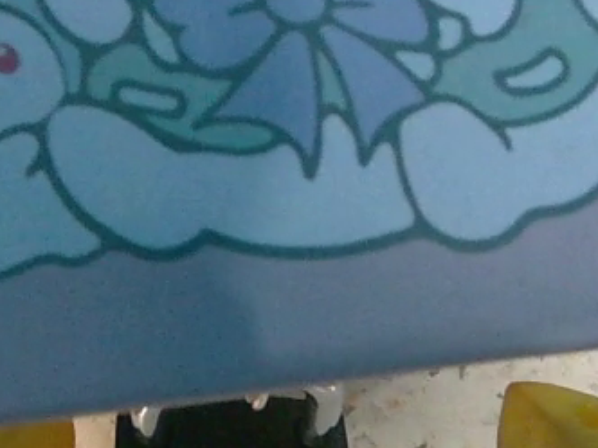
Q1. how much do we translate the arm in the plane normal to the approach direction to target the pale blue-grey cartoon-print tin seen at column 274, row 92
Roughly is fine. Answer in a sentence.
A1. Before approaching the pale blue-grey cartoon-print tin seen at column 274, row 92, the arm must first move 0 cm left and 5 cm up.

